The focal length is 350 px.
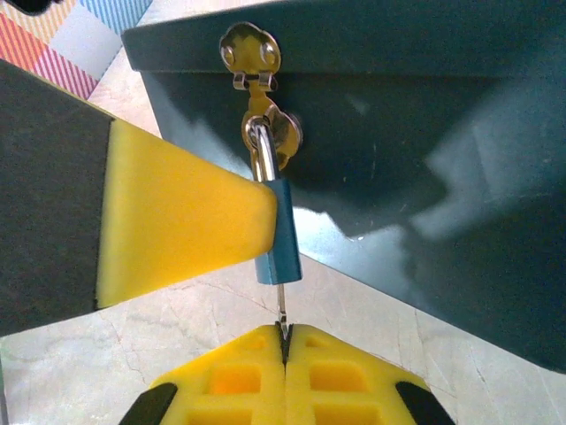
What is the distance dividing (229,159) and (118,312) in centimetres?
23.1

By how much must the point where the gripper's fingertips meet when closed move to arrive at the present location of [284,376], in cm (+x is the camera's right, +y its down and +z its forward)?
(0.0, -0.4, -2.8)

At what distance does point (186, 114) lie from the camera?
138mm

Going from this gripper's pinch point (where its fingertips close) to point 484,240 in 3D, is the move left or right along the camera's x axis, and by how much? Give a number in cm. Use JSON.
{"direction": "right", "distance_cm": 4.3}

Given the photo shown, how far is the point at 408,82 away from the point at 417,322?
0.126 m

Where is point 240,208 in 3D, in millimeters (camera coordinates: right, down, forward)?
(-9, -1, 79)

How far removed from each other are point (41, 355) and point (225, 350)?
370mm

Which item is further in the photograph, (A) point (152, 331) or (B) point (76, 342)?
(B) point (76, 342)

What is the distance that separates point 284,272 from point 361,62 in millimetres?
50

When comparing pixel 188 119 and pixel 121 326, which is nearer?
pixel 188 119

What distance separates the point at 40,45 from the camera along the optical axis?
1.818 feet

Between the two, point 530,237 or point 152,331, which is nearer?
point 530,237

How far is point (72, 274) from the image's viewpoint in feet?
0.200

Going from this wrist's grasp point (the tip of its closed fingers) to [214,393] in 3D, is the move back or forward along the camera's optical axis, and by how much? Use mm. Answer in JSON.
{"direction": "back", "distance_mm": 26}

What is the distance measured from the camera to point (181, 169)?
0.069 meters

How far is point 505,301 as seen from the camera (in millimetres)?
78

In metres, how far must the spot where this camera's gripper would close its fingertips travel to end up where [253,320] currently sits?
0.127

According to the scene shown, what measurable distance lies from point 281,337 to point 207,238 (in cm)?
2.9

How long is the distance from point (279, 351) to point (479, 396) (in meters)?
0.111

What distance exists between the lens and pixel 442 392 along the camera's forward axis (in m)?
0.145

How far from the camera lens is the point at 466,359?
0.475ft

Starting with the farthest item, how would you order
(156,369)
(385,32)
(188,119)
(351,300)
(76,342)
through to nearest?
(76,342), (156,369), (351,300), (188,119), (385,32)

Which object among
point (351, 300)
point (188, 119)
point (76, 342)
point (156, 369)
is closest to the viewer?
point (188, 119)

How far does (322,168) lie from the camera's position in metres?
0.098

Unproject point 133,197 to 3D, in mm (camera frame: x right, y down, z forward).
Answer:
(-27, -3, 63)

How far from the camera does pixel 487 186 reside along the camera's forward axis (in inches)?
2.68

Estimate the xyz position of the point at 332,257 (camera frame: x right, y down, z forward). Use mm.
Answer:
(18, 15, 117)
